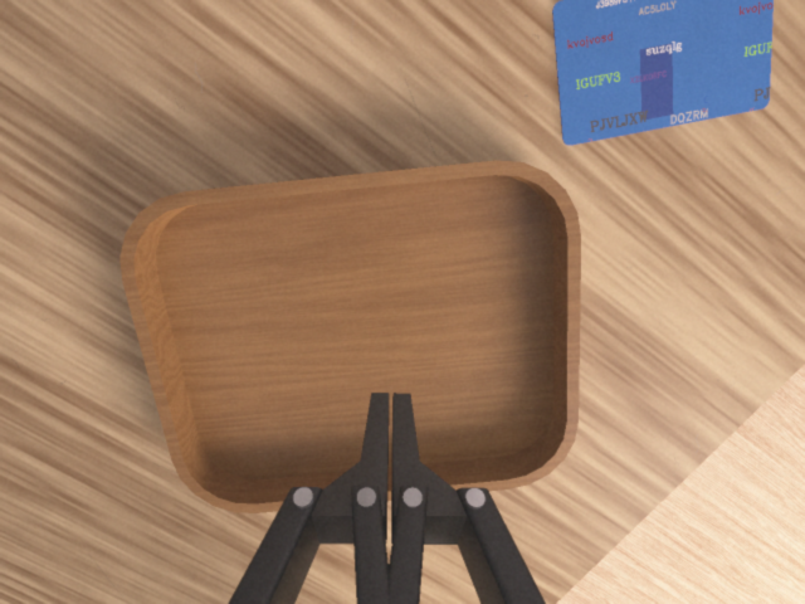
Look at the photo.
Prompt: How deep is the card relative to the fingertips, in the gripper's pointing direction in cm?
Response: About 12.1 centimeters

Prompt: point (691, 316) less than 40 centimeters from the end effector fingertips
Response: Yep

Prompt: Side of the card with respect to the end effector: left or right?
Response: Right

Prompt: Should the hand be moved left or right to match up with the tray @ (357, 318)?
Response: Left

